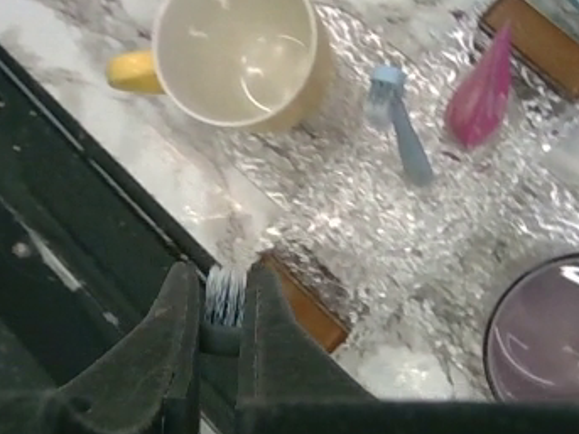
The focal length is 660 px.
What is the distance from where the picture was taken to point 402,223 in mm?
395

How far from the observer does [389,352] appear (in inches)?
15.78

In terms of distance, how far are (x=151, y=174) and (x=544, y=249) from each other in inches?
9.63

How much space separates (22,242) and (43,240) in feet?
0.051

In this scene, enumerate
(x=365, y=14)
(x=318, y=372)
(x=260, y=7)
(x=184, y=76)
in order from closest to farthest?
(x=318, y=372) → (x=184, y=76) → (x=260, y=7) → (x=365, y=14)

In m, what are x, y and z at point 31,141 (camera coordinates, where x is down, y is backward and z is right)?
(-0.053, -0.452, -0.181)

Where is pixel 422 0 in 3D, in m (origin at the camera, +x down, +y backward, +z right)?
(-0.128, -0.389, 0.078)

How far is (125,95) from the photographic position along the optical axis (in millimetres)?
434

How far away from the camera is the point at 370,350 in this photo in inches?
15.90

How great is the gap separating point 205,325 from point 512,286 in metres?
0.211

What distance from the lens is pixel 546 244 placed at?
1.239 feet

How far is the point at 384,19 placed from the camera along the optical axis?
1.294ft

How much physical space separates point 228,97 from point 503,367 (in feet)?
0.692

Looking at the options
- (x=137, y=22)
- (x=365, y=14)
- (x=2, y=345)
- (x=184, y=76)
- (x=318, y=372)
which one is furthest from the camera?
(x=2, y=345)

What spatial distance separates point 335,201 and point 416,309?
0.080 meters

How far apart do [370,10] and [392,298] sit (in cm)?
17.2

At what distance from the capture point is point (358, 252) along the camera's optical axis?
40.2 cm

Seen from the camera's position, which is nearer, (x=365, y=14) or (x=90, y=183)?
(x=365, y=14)

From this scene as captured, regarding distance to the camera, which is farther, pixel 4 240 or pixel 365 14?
pixel 4 240

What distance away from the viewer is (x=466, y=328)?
1.279ft

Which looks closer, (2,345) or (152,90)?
(152,90)

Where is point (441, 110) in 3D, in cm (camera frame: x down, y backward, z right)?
(-6.2, -38.6, 8.8)

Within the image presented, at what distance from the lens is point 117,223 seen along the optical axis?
1.443ft
